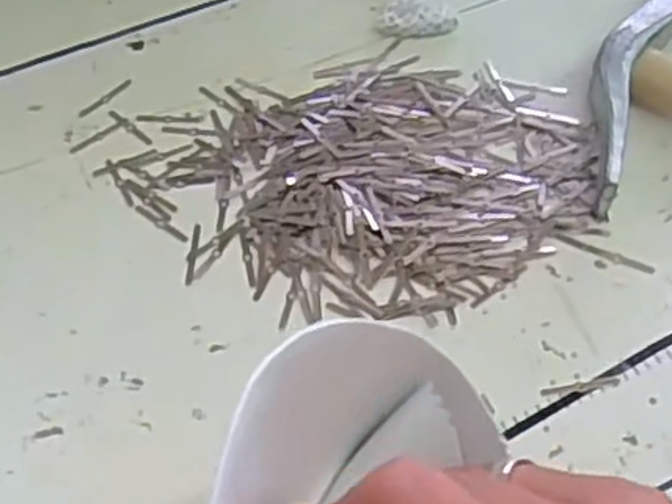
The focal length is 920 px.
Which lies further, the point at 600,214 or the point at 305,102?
the point at 305,102

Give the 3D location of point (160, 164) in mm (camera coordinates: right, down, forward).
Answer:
(-76, -38, 402)

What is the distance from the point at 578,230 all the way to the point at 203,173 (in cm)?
16.0

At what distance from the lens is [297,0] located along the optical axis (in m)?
0.458

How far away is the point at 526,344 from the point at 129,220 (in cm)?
17.0

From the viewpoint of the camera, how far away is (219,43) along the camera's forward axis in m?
0.444

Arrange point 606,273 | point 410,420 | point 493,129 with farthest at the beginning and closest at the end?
point 493,129 > point 606,273 > point 410,420

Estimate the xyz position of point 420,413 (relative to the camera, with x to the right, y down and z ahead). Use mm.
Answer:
(20, 38, 215)

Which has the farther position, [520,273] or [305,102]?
[305,102]

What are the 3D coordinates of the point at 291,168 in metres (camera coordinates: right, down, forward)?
(-0.019, -0.036, 0.395)

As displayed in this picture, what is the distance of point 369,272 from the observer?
365 mm

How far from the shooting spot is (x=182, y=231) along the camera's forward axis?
38.0cm

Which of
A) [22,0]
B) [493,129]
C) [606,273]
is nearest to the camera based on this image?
[606,273]

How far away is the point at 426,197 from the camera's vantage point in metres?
0.382

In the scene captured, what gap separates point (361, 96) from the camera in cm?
41.7

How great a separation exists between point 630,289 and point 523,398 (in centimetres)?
6.4

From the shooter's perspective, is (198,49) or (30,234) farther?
(198,49)

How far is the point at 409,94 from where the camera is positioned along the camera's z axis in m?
0.417

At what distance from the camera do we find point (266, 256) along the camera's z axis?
14.64 inches

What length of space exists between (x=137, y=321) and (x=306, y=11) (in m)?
0.184

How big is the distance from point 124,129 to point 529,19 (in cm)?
20.0

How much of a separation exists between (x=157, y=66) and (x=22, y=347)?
15.3 cm

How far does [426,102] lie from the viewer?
413 millimetres
